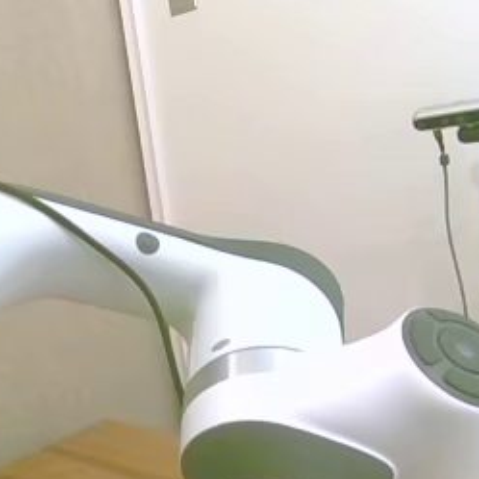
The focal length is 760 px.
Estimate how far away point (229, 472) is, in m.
0.378
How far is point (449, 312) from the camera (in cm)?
39.7
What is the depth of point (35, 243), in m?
0.402
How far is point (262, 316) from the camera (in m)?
0.422
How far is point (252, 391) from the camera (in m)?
0.382
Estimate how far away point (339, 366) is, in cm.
38.1
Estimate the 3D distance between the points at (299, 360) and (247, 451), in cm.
5.5
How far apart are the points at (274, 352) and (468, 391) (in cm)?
9.9
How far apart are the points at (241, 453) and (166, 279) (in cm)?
12.7
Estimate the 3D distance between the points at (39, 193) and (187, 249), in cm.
9.1
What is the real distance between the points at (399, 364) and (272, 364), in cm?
6.5
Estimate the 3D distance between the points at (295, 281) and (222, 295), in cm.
4.4
